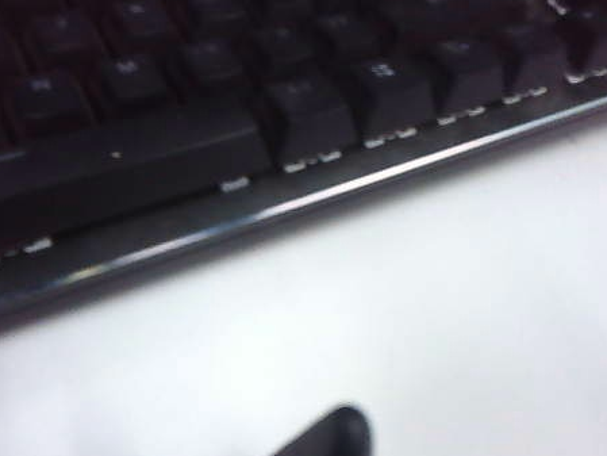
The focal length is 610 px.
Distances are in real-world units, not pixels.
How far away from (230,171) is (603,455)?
0.346 ft

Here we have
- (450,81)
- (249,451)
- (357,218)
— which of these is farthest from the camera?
(357,218)

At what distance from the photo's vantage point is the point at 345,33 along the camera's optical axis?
0.505 feet

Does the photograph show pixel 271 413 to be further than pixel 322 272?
No

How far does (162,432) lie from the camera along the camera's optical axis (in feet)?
0.42

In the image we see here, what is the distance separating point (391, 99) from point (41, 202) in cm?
8.0

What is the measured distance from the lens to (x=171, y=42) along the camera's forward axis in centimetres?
14.7

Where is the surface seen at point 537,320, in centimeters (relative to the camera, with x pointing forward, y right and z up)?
(15.9, 6.1, -2.4)

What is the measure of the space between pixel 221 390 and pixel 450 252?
2.91 inches

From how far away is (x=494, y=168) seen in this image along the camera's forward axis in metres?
0.19

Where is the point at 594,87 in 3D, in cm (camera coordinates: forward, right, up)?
(17.7, 8.3, 4.0)

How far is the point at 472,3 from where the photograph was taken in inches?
6.61

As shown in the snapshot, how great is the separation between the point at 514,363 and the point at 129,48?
0.12 meters

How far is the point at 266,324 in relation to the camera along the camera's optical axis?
146 millimetres

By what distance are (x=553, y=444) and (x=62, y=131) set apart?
0.416 feet

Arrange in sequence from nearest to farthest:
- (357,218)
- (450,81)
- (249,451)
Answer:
(249,451)
(450,81)
(357,218)

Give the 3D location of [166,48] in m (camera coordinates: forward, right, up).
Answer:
(0.146, -0.032, 0.042)

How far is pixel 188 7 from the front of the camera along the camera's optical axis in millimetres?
152

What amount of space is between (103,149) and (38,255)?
25mm

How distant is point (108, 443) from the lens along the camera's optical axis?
0.406 ft

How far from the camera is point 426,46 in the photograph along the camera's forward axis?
6.19 inches

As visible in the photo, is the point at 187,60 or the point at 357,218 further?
the point at 357,218
